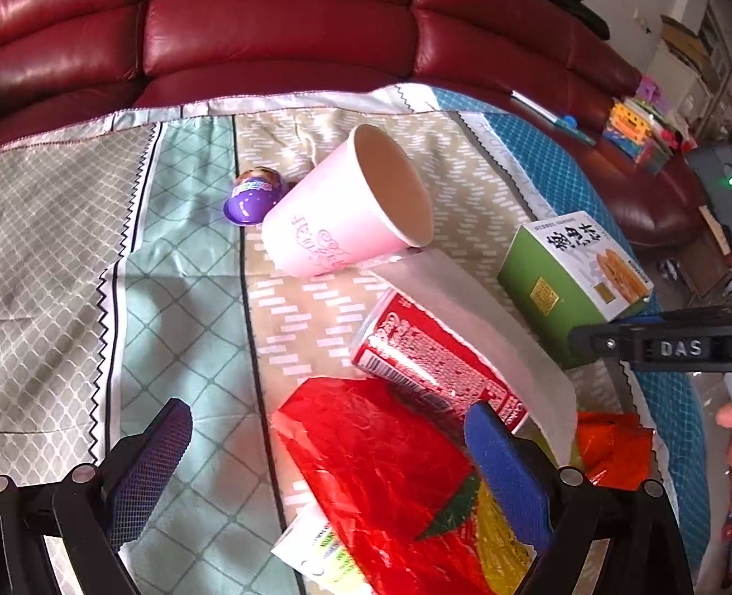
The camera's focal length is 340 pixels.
In this picture, how far from the camera is the red can located at (436,361)? I need it in cm.
The camera is 15.3cm from the red can located at (436,361).
I need to know: is the red plastic bag located at (392,495) nearer the camera than the white paper sheet located at (492,327) is?
Yes.
Distance of the pink paper cup located at (347,204) relative to the red leather sofa located at (280,31)? I need it in cm.
Best guess: 76.8cm.
Say the depth of the red leather sofa located at (280,31). I need it in cm.
That's 61.5cm.
Straight-line distance, the small purple cup located at (252,199) to the red can located at (436,361)? I need it in cm.
I'd say 15.4cm.
Is the small purple cup located at (252,199) out past 12cm from the camera?
Yes.
For this image, determine the depth of the pink paper cup located at (347,204). I need it in cm.
It's about 15.4cm away.
Camera-to-point (229,407) range? I need it in cm.
I'd estimate 15.8cm.
